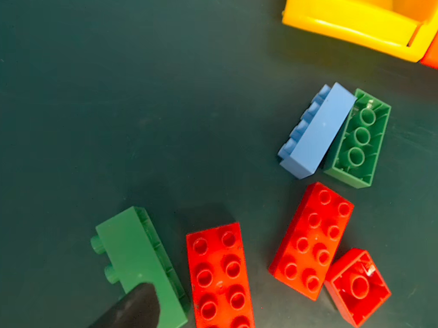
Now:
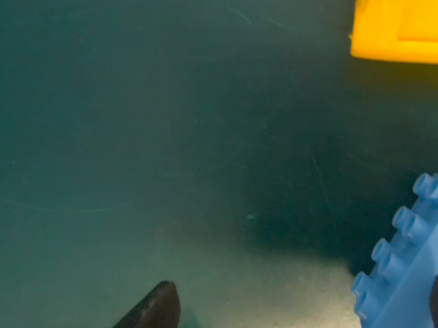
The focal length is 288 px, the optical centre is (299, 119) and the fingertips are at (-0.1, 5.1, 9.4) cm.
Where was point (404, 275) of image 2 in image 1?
[307, 127]
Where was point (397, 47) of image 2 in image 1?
[306, 20]
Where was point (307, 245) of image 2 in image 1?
[249, 134]
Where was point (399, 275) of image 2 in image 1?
[305, 128]
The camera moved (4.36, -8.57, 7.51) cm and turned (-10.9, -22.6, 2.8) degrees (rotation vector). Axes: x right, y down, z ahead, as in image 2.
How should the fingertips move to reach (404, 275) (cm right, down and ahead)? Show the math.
Same point in image 1: (307, 127)
Lens distortion: small
With the camera's turn undone = (307, 127) rotated by (10.9, 22.6, -2.8) degrees = (429, 66)
Disparity in y = 66 − 275 = -209 px
Pixels from centre = 66 − 119 = -53 px
Depth = (focal length × move down − pixels from centre × move ahead) / disparity = (288 × (-8.57) − (-53) × 7.51) / (-209) = (-2468.16 − (-398.03)) / (-209) = -2070.13 / (-209) = 9.9 cm
Right of the camera ≈ 3.6 cm
Down from the camera ≈ 5.0 cm
Offset = (right, down, depth) − fingertips = (3.6, 5.0, 9.9) − (-0.1, 5.1, 9.4) = (3.7, -0.1, 0.5) cm
Between the fingers? maybe
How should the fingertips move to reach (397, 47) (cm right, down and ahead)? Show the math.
Same point in image 1: (306, 20)
Lens distortion: small
With the camera's turn undone = (306, 20) rotated by (10.9, 22.6, -2.8) degrees = (427, -64)
Disparity in y = -64 − 47 = -111 px
Pixels from centre = -64 − 119 = -183 px
Depth = (focal length × move down − pixels from centre × move ahead) / disparity = (288 × (-8.57) − (-183) × 7.51) / (-111) = (-2468.16 − (-1374.33)) / (-111) = -1093.83 / (-111) = 9.9 cm
Right of the camera ≈ 3.4 cm
Down from the camera ≈ -2.3 cm
Offset = (right, down, depth) − fingertips = (3.4, -2.3, 9.9) − (-0.1, 5.1, 9.4) = (3.5, -7.4, 0.5) cm
Between the fingers? no
